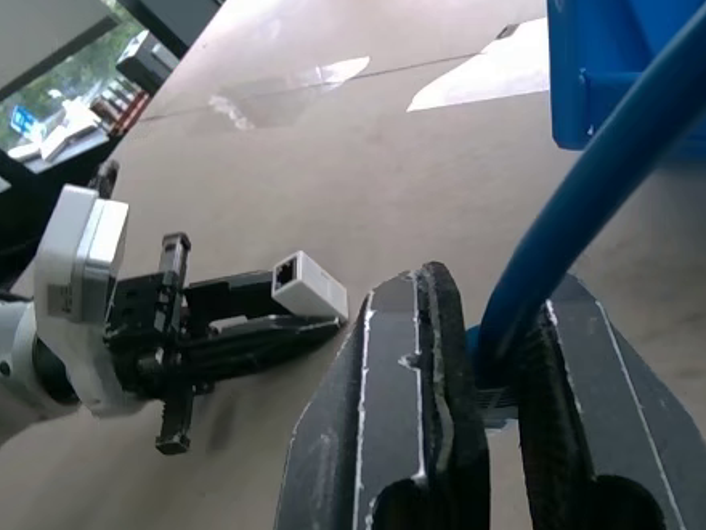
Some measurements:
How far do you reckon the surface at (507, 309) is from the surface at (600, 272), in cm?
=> Around 16.6 cm, point to point.
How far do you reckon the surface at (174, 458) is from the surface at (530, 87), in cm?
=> Around 25.4 cm, point to point.
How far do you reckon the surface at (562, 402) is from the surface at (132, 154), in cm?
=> Around 65.3 cm, point to point.
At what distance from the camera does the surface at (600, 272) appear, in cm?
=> The depth is 22.3 cm.
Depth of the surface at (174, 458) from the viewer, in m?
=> The camera is 0.323 m from the surface at (174, 458).
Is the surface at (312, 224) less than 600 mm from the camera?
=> yes
